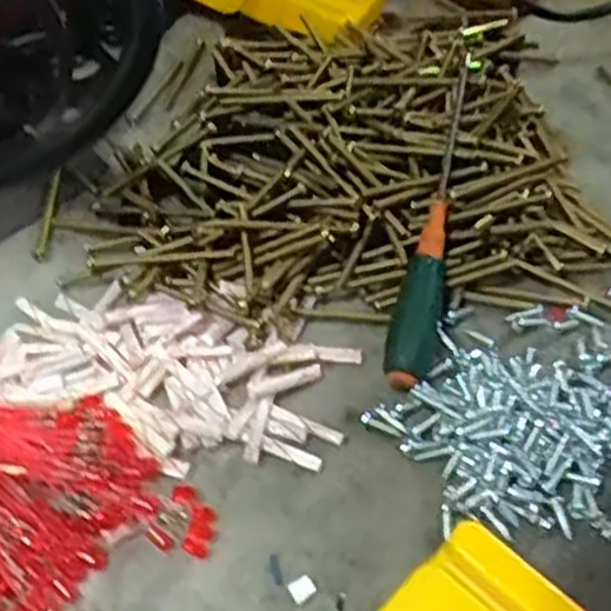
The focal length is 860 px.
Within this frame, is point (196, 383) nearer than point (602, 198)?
Yes

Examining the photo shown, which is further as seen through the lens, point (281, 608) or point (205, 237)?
point (205, 237)

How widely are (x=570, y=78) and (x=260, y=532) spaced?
277 millimetres

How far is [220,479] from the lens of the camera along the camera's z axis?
28.8cm

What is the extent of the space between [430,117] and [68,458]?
196 millimetres

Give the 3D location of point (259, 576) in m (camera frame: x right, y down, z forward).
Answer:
(-0.014, 0.082, 0.267)

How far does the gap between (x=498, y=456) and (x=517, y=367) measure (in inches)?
1.51

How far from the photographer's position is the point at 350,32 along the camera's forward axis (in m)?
0.402

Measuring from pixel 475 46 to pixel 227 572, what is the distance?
0.274 meters

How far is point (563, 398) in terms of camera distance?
302 millimetres

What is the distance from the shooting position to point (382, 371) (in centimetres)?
31.2

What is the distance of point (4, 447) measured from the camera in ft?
0.911

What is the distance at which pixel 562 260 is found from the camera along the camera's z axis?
350mm

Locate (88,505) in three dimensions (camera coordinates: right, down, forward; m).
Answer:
(-0.068, 0.063, 0.270)

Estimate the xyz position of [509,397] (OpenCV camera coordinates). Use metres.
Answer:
(0.068, 0.031, 0.298)

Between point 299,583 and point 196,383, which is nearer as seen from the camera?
point 299,583

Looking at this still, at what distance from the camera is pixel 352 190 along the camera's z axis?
33.8 centimetres

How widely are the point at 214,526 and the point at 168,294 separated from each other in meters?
0.093

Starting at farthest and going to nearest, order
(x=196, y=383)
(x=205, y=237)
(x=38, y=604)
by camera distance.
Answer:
(x=205, y=237), (x=196, y=383), (x=38, y=604)

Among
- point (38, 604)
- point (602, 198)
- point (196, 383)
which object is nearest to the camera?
point (38, 604)

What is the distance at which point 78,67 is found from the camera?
1.436ft

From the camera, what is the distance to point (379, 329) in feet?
1.072

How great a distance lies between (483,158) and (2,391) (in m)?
0.207
